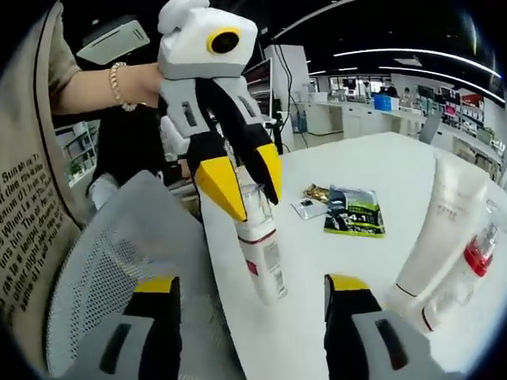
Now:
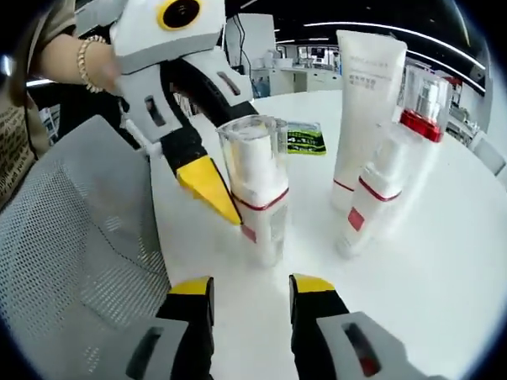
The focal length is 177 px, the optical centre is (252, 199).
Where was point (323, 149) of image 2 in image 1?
[381, 230]
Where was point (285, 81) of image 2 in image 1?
[321, 116]
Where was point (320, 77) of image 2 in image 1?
[356, 113]
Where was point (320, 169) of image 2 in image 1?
[380, 257]
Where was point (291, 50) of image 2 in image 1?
[323, 81]
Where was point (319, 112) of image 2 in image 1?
[371, 171]
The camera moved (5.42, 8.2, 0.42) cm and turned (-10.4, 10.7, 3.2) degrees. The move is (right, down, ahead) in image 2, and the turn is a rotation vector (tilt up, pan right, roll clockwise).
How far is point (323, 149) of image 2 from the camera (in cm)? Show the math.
Match in image 1: (381, 230)
Lens distortion: too large to triangulate
Depth by eye ~ 29.0 cm
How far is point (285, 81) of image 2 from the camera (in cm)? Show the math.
Match in image 1: (321, 116)
Lens distortion: too large to triangulate
Depth by eye ~ 300.0 cm
